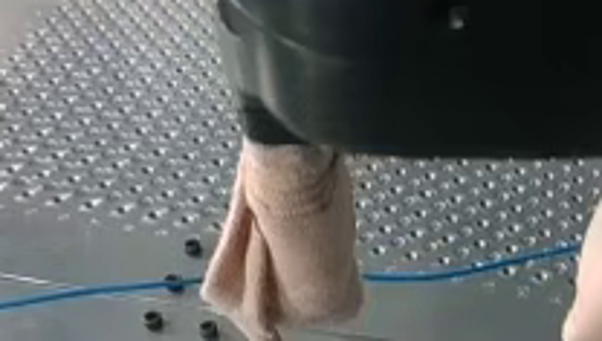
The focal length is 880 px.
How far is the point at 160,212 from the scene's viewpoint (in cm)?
56.0

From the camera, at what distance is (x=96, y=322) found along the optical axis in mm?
489

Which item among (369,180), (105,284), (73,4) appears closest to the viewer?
(105,284)

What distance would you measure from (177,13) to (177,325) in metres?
0.34

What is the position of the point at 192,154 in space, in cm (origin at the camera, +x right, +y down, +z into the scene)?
(-7.2, -1.0, 60.7)

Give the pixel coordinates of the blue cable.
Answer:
(461, 273)

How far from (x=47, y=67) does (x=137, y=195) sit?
16.7cm

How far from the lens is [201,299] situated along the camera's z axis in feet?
1.64

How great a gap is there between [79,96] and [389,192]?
0.24m

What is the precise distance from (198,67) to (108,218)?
0.579ft

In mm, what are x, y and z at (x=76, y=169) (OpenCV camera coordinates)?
(-142, 0, 594)

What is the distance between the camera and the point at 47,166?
59.6cm

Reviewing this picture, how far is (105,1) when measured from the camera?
76.7 cm

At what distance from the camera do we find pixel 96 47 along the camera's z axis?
0.71 meters

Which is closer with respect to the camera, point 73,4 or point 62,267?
point 62,267

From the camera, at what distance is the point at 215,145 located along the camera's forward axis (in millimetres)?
615

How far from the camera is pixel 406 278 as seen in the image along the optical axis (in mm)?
497

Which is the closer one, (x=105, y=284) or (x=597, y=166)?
(x=105, y=284)
